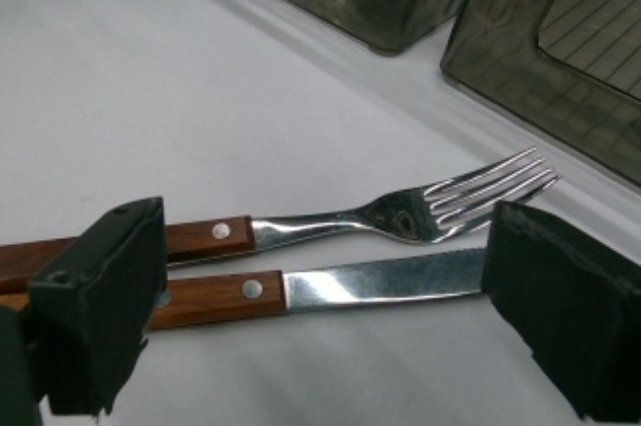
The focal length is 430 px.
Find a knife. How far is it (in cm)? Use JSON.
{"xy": [204, 300], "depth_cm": 12.6}
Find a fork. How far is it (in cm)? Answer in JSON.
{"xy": [425, 213], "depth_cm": 15.4}
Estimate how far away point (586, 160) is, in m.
0.173
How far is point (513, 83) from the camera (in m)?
0.178
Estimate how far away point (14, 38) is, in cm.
22.7
